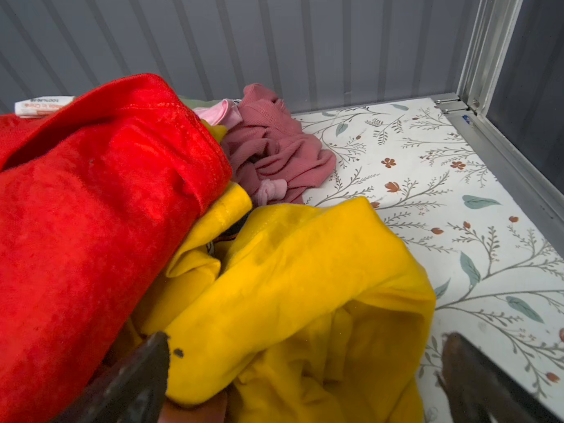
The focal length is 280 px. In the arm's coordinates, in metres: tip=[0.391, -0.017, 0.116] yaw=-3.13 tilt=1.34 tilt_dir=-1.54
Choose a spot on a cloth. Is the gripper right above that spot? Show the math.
Cloth: at (308, 325)
Spot straight below the gripper: (316, 412)
Error right in the image ≈ -0.001 m
Error up in the image ≈ 0.028 m
Image right, in the arm's axes = (cos(yaw), sin(yaw)) = (cos(-3.13), sin(-3.13)) = (-1.000, -0.012)
Image up, in the arm's axes = (-sin(yaw), cos(yaw)) = (0.012, -1.000)
Move = error right × image right + error up × image up = -0.001 × (-1.000, -0.012) + 0.028 × (0.012, -1.000) = (0.001, -0.028) m
New position = tip + move = (0.391, -0.017) + (0.001, -0.028) = (0.392, -0.045) m
Length of the move = √(0.001² + (-0.028)²) = 0.028 m
Lined up (within 0.02 m)? 0.028 ≥ 0.02, so no
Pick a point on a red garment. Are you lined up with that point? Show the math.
Red garment: at (76, 193)
Spot straight below the gripper: (316, 412)
Error right in the image ≈ -0.099 m
Error up in the image ≈ 0.056 m
Image right, in the arm's axes = (cos(yaw), sin(yaw)) = (cos(-3.13), sin(-3.13)) = (-1.000, -0.012)
Image up, in the arm's axes = (-sin(yaw), cos(yaw)) = (0.012, -1.000)
Move = error right × image right + error up × image up = -0.099 × (-1.000, -0.012) + 0.056 × (0.012, -1.000) = (0.100, -0.055) m
New position = tip + move = (0.391, -0.017) + (0.100, -0.055) = (0.491, -0.072) m
Length of the move = √(0.100² + (-0.055)²) = 0.114 m
Lined up (within 0.02 m)? 0.114 ≥ 0.02, so no
